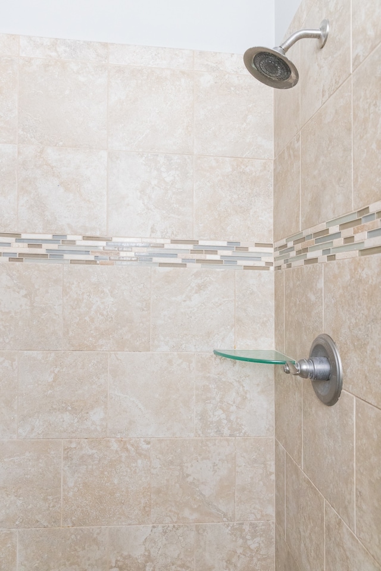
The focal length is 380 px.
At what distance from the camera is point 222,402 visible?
1474 millimetres

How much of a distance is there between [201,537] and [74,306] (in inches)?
40.0

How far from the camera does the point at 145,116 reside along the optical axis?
1.47 m

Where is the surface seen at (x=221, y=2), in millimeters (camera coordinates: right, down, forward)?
(126, -1148, 1519)

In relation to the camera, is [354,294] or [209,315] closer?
[354,294]

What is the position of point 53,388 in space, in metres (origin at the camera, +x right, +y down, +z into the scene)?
(-0.52, 0.39, 1.43)

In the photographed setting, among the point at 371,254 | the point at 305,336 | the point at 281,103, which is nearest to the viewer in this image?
the point at 371,254

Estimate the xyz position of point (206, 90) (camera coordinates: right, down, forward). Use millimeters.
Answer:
(63, -775, 1487)

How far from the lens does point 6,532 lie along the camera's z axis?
1.39 m

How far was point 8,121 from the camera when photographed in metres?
1.42

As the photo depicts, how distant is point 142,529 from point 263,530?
0.47m

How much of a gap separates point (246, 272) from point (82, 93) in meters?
0.94

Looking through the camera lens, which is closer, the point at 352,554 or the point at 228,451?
the point at 352,554

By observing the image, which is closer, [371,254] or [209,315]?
[371,254]

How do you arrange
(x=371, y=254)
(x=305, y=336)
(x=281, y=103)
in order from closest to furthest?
1. (x=371, y=254)
2. (x=305, y=336)
3. (x=281, y=103)

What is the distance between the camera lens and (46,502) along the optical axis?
1405mm

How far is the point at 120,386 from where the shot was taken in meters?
1.44

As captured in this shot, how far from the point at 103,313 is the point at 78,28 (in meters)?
1.11

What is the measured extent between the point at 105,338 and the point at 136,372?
0.17 metres

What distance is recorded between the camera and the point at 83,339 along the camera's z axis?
4.73ft

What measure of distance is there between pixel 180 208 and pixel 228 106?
1.49 feet

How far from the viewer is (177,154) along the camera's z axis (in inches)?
58.2

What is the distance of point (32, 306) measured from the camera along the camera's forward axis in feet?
4.69
